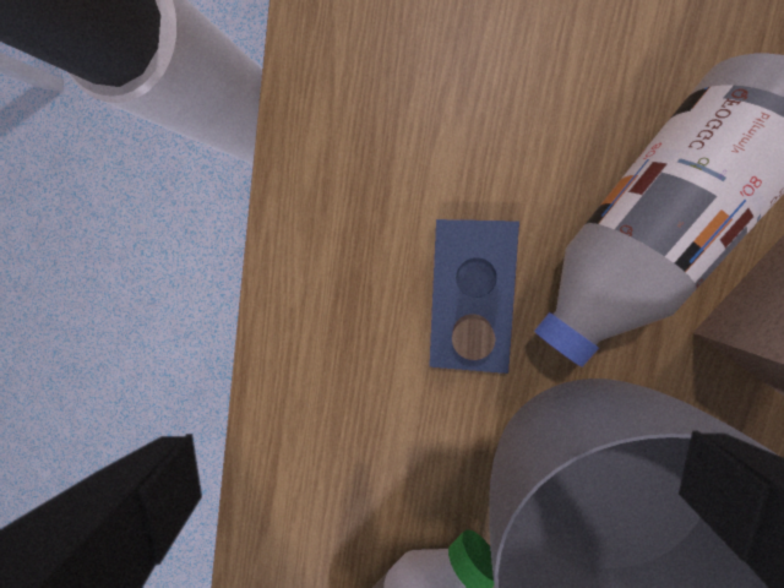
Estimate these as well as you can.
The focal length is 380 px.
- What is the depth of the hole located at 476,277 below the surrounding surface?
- 5 mm.
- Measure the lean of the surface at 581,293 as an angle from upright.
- 40 deg.
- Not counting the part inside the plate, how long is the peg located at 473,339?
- 16 mm.
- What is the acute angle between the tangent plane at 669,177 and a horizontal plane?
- 40 deg.
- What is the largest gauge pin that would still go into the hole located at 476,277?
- 24 mm.
